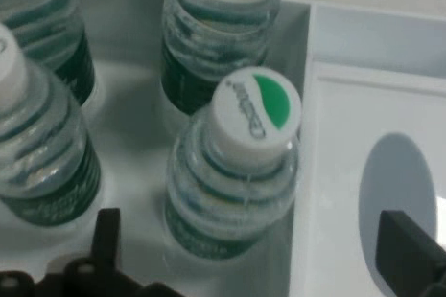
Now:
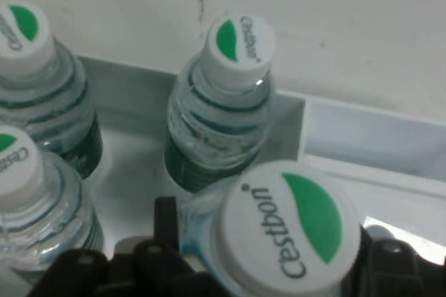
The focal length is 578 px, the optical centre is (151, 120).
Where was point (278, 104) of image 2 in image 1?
[283, 13]
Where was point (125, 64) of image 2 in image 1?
out of view
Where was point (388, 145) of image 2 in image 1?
[402, 54]
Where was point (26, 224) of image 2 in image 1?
[8, 133]
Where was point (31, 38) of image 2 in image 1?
out of view
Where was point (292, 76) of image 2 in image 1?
out of view
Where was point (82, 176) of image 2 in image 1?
[75, 105]
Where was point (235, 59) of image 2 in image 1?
out of view
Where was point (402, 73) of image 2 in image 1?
out of view
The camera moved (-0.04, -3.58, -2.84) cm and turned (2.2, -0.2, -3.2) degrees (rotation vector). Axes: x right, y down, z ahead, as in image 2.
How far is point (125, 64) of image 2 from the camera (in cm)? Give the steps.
Match in image 1: out of view, so can't triangulate
Depth by eye ≈ 38.5 cm
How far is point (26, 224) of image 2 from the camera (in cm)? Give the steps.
Match in image 1: (8, 133)
Lens distortion: small
With the camera's turn undone = (8, 133) rotated by (-2.2, 0.2, 3.2) degrees = (9, 147)
Parallax in y = 147 - 224 = -77 px
Pixels from centre = 147 - 120 = 27 px
Depth = (focal length * move down - pixels from centre * move ahead) / parallax = (578 * (-3.58) - 27 * (-2.84)) / (-77) = (-2069.24 - (-76.68)) / (-77) = -1992.56 / (-77) = 25.9 cm
